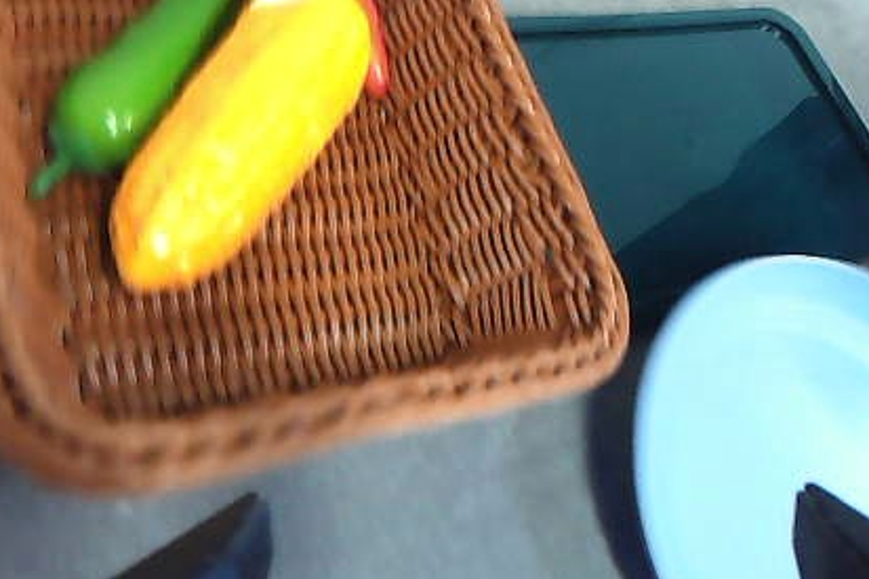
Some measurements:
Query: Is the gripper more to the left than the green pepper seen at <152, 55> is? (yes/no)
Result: No.
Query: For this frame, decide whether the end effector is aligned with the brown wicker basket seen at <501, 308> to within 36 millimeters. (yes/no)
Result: No.
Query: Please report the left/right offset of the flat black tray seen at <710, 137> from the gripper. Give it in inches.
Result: 3.5 inches right.
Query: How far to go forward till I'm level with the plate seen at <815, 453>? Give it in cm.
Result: 26.0 centimeters.
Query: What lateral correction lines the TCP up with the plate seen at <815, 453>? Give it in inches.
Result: 4.7 inches right.
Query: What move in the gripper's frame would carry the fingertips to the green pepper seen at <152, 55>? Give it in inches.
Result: 5.0 inches left, then 1.2 inches up, then 8.7 inches forward.
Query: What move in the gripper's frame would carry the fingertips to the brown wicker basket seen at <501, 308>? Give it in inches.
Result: 0.5 inches left, then 2.3 inches down, then 8.6 inches forward.
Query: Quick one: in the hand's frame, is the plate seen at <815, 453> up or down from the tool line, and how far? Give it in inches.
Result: 5.7 inches down.
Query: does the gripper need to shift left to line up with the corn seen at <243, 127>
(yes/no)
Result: Yes.
